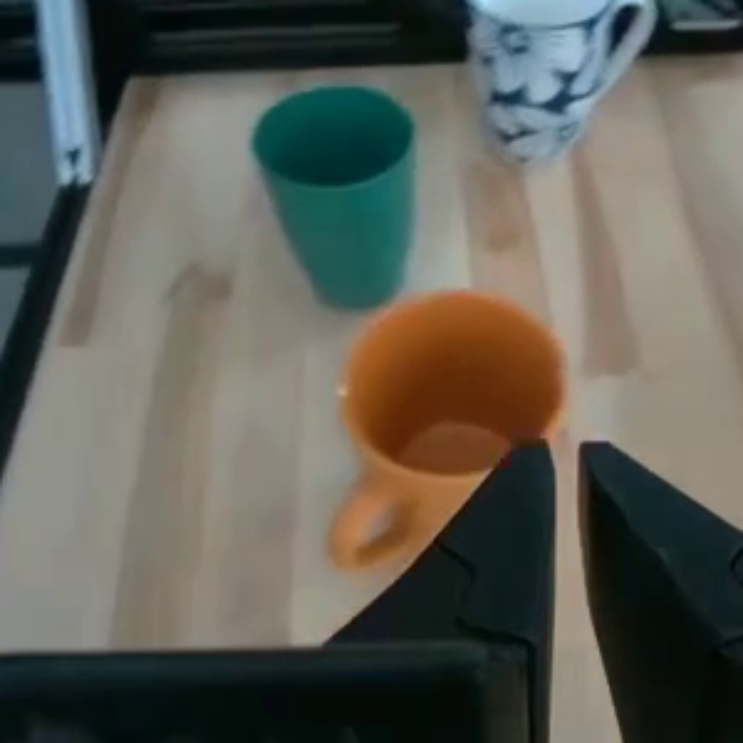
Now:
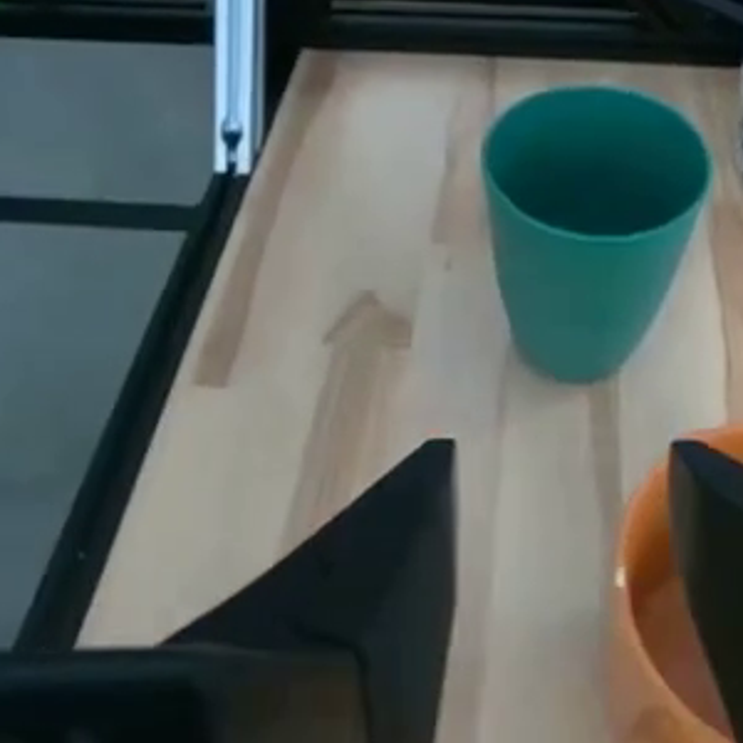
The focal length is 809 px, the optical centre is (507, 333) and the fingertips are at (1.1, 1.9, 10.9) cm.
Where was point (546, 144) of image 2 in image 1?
[307, 131]
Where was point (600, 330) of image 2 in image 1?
[365, 263]
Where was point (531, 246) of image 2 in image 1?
[299, 204]
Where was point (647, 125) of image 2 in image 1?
[369, 108]
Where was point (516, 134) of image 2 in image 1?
[279, 126]
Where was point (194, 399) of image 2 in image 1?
[62, 359]
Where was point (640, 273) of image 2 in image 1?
[380, 213]
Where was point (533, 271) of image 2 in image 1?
[305, 223]
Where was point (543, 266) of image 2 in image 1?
[310, 217]
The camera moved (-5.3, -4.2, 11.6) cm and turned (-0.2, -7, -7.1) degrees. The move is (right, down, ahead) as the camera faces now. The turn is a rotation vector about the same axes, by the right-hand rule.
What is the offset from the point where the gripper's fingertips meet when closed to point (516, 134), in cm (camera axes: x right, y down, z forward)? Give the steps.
Same point in image 1: (279, 126)
Lens distortion: small
With the camera's turn undone = (279, 126) rotated by (0.2, 7, 7.1) degrees = (409, 108)
Parallax in x = 409 - 516 = -107 px
Pixels from centre = 409 - 507 = -98 px
Depth = (focal length * move right - pixels from centre * move ahead) / parallax = (809 * (-5.3) - (-98) * 11.6) / (-107) = (-4287.7 - (-1136.8)) / (-107) = -3150.9 / (-107) = 29.4 cm
Right of the camera = (x - centre x) * depth / focal length = (516 - 507) * 29.4 / 809 = 0.3 cm
Down from the camera = (y - centre y) * depth / focal length = (134 - 333) * 29.4 / 809 = -7.2 cm
Offset = (right, down, depth) - fingertips = (0.3, -7.2, 29.4) - (1.1, 1.9, 10.9) = (-0.8, -9.1, 18.5) cm
Would closing now pinch that exact spot? no
